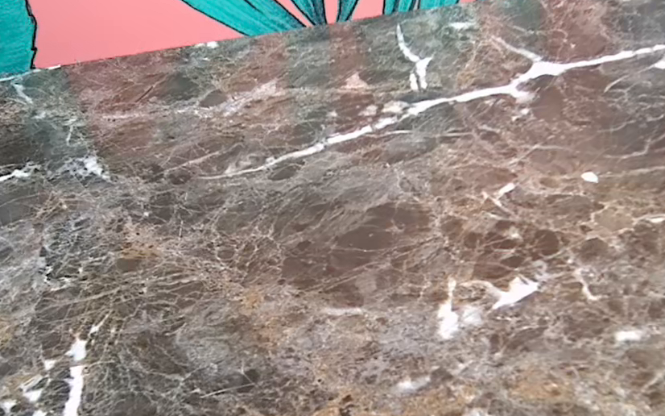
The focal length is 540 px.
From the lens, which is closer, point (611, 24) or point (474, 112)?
point (474, 112)

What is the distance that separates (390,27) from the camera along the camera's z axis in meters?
0.370

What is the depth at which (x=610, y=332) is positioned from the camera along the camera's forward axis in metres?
0.189

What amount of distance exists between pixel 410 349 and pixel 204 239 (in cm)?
11.3

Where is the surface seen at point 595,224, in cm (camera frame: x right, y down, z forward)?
(11.0, 0.8, 22.7)

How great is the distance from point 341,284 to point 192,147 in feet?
0.436

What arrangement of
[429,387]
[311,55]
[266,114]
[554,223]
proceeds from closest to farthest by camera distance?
[429,387]
[554,223]
[266,114]
[311,55]

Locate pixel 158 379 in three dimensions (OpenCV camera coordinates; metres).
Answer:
(-0.068, 0.063, 0.204)

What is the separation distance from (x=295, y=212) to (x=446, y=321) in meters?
0.091

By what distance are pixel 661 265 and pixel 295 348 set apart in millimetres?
145

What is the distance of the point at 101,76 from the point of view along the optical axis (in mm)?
382

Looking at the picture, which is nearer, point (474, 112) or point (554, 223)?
point (554, 223)

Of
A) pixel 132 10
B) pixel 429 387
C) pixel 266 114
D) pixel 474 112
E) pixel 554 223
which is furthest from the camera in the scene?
pixel 132 10

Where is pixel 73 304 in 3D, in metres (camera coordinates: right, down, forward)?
(-0.115, 0.041, 0.240)

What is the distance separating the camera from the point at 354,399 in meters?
0.185

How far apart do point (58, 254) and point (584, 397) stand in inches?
9.41

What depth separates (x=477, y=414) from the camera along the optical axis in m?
0.174

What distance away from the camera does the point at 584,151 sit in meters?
0.260

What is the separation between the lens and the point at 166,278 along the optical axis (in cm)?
24.2

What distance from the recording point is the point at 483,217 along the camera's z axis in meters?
0.240

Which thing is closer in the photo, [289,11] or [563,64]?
[563,64]

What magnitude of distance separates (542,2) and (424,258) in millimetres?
213

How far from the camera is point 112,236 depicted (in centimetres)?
26.8
